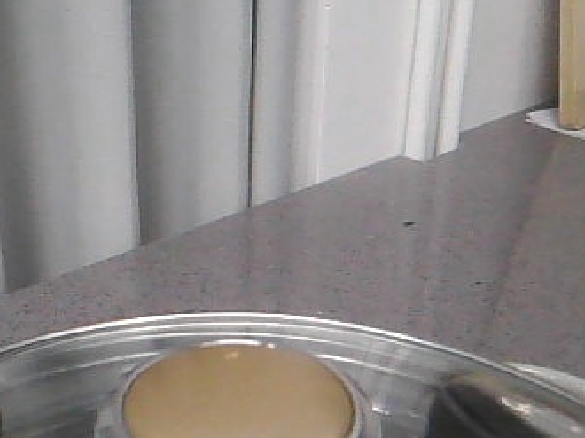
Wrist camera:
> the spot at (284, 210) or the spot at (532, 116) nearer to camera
the spot at (284, 210)
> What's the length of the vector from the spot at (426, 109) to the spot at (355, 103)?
around 81 millimetres
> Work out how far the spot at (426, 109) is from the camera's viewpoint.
around 835 millimetres
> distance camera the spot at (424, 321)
around 558 millimetres
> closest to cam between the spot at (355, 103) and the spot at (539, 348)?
the spot at (539, 348)
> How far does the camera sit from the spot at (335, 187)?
around 757 millimetres
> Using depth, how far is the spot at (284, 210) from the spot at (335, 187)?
around 69 millimetres
